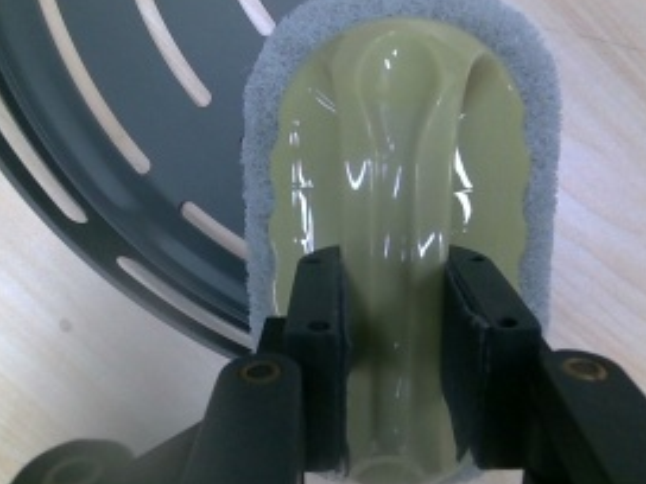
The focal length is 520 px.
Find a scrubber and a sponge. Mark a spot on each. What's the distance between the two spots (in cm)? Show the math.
Scrubber: pixel (402, 96), depth ≈ 9.5 cm
Sponge: pixel (395, 466), depth ≈ 10.4 cm
Difference across the image ≈ 7.2 cm
Depth difference = 10.4 - 9.5 = 0.9 cm
Total distance = sqrt(difference across the image^2 + depth difference^2) = sqrt(7.2^2 + 0.9^2) = 7.3 cm
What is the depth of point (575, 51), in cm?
21.3
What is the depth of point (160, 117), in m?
0.225
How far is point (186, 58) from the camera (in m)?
0.221
